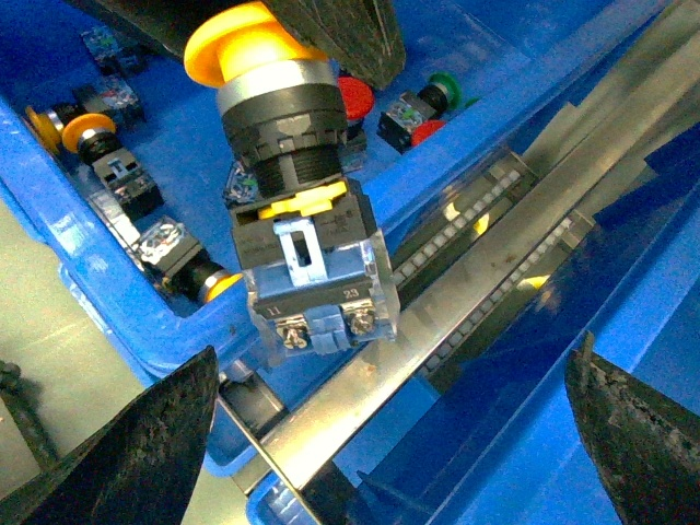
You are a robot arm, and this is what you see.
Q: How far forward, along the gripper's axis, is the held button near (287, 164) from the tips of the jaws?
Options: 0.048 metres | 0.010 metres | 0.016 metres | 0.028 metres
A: 0.028 metres
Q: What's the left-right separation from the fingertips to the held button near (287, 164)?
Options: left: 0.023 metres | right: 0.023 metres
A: left: 0.023 metres
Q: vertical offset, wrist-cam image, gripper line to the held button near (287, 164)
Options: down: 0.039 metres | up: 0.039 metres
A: up: 0.039 metres
